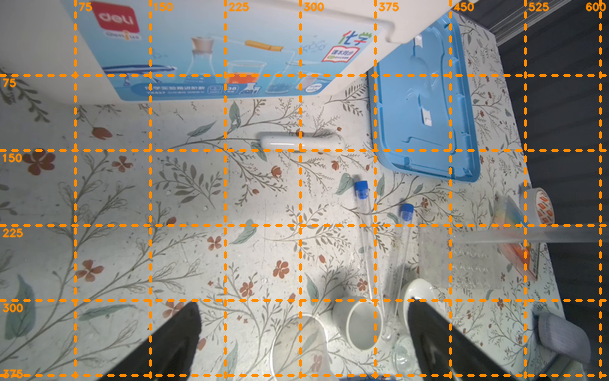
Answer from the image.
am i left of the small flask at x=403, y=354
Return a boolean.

True

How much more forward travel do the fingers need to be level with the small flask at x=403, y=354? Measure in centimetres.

8.9 centimeters along the approach axis.

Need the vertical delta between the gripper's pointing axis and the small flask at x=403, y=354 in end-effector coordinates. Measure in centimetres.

Estimate: 20.0 centimeters down.

